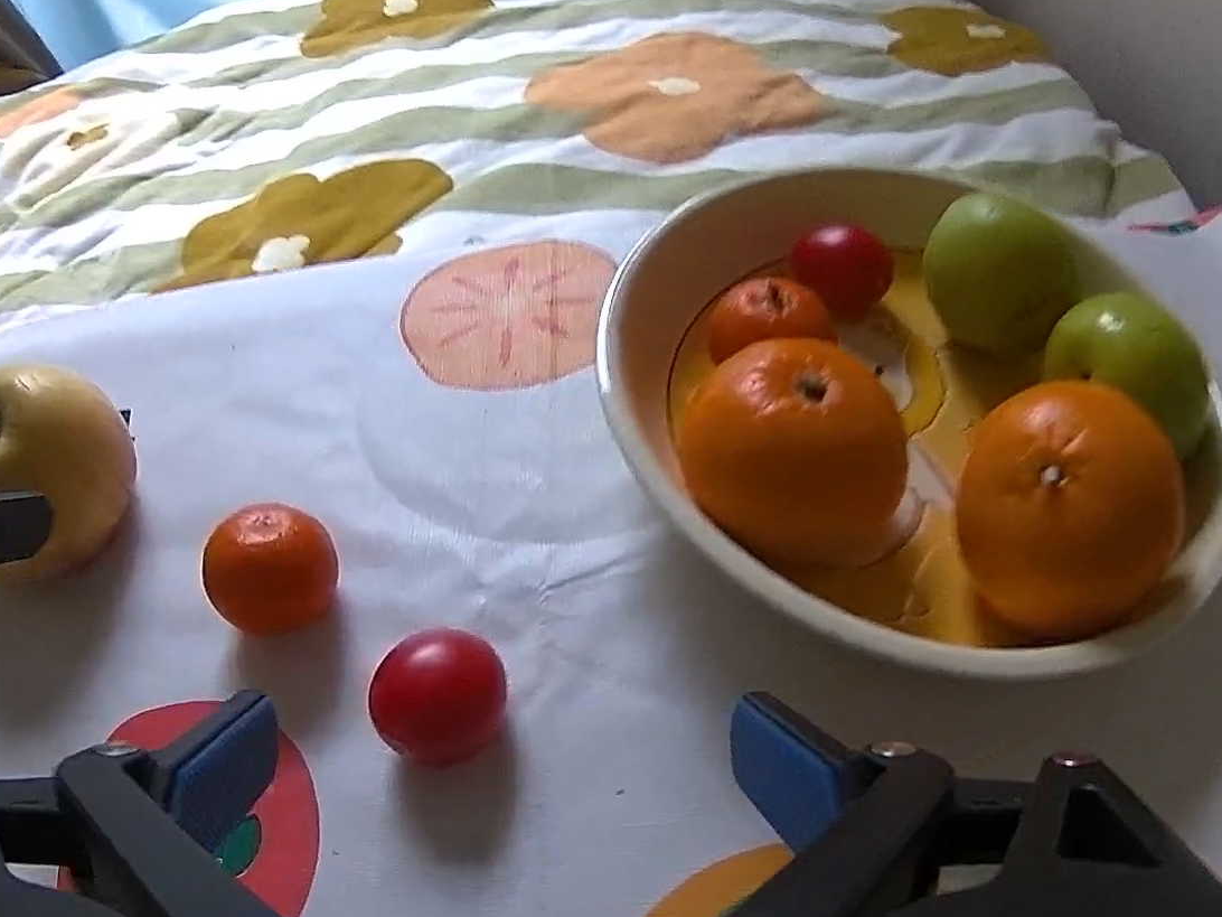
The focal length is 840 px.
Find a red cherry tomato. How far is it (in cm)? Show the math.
Location: (441, 684)
Endpoints: (368, 697), (506, 697)
Span in the image = 506 − 368 = 138 px
Real span ≈ 3.2 cm
Distance from the camera = focal length × real span ÷ span in the image = 840 × 3.2 ÷ 138 = 19.5 cm
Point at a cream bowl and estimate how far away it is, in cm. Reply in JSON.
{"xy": [740, 228], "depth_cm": 26.9}
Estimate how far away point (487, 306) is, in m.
0.30
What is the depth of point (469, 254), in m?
0.32
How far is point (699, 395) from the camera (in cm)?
20.0
